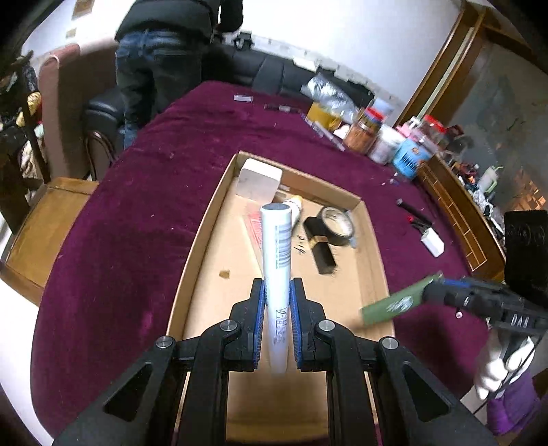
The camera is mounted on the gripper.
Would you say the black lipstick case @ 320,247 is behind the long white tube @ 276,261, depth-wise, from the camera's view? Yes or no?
Yes.

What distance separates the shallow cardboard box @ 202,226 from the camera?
18.0 centimeters.

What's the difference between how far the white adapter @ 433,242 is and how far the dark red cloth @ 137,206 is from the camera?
17.0 centimeters.

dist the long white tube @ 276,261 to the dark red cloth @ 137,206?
18.7 centimeters.

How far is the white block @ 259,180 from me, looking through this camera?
24.4 centimeters.

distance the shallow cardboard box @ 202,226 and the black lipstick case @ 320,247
13.2 centimeters.

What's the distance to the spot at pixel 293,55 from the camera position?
117.6 centimeters.

